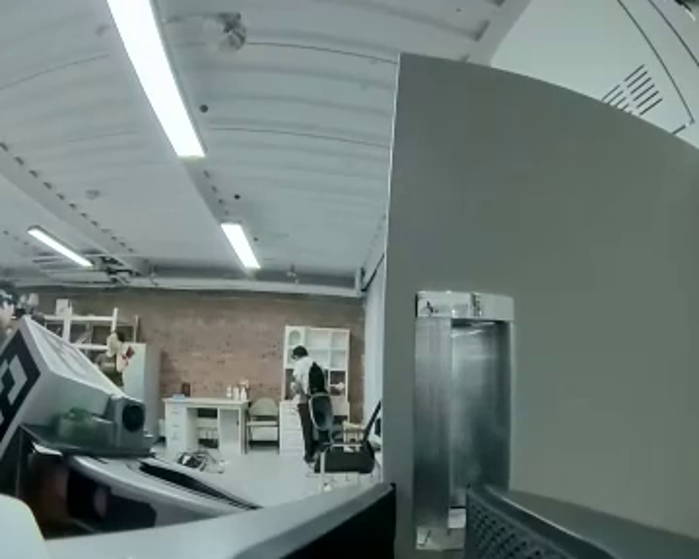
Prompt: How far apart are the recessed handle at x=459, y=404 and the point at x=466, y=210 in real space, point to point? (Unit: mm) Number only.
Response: 87

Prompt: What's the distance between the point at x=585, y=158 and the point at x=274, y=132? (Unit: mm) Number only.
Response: 2469

